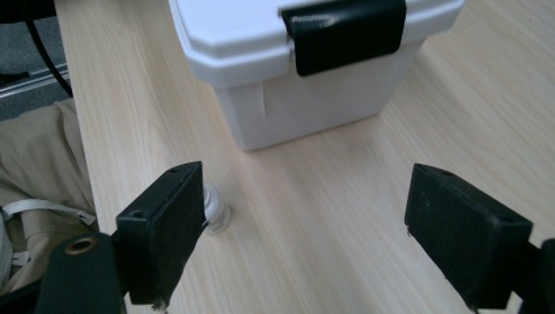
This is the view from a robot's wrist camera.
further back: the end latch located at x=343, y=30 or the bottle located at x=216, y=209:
the bottle
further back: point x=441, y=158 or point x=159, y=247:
point x=441, y=158
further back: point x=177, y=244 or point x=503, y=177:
point x=503, y=177
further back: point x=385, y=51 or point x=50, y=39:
point x=50, y=39
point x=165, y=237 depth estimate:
71 millimetres
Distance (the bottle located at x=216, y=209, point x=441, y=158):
218 millimetres
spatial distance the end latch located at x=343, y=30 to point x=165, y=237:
139 millimetres
